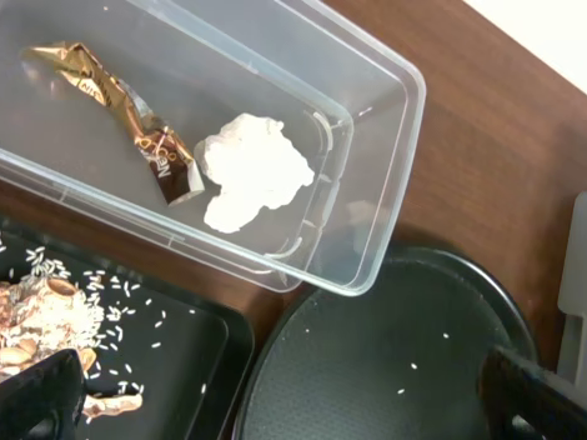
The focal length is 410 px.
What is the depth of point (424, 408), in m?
0.408
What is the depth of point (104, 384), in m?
0.301
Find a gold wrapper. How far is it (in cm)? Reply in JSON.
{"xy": [76, 64], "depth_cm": 28.6}
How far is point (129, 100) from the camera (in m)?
0.296
